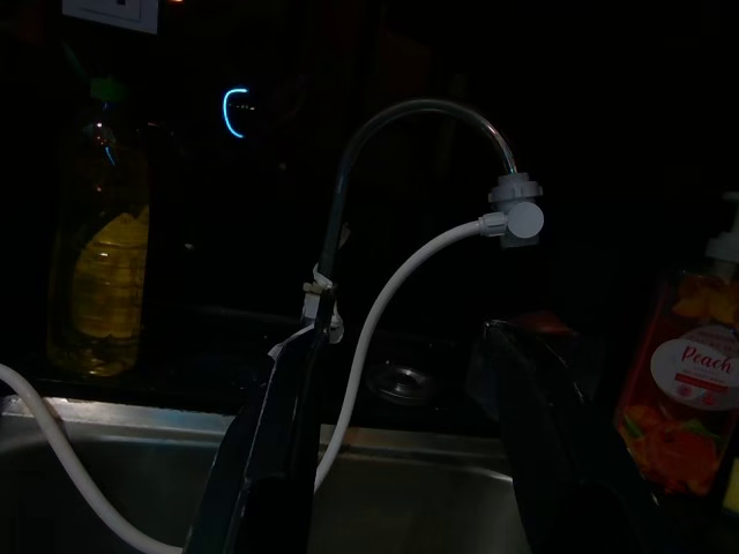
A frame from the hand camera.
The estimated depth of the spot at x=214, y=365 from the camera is 477 mm.
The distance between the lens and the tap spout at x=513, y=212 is 365 mm.
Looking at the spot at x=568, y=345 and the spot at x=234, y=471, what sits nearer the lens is the spot at x=234, y=471.
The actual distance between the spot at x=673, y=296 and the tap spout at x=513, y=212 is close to 179 mm.
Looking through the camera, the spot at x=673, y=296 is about 412 mm away.
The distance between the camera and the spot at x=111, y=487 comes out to 387 mm.
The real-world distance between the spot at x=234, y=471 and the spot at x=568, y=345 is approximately 480 mm.
